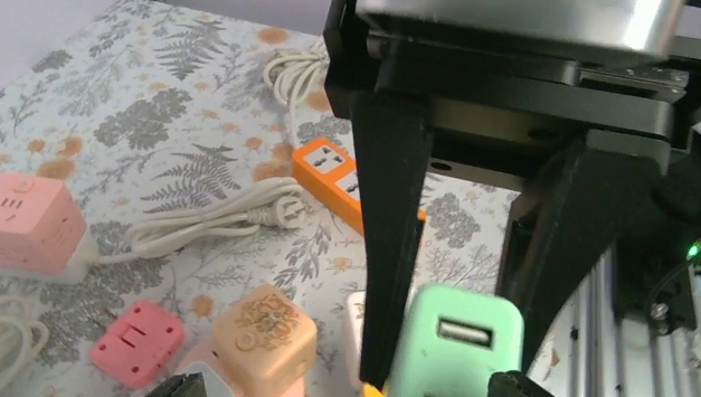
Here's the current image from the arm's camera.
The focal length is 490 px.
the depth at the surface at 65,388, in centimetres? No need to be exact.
around 37 centimetres

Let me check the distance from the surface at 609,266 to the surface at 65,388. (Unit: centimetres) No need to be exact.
around 51 centimetres

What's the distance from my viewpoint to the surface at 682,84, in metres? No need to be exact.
around 0.12 metres

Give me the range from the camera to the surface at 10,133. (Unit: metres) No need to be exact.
around 0.56 metres

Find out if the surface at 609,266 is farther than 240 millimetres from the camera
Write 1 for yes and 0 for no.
1

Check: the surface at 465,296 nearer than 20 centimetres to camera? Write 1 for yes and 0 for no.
1

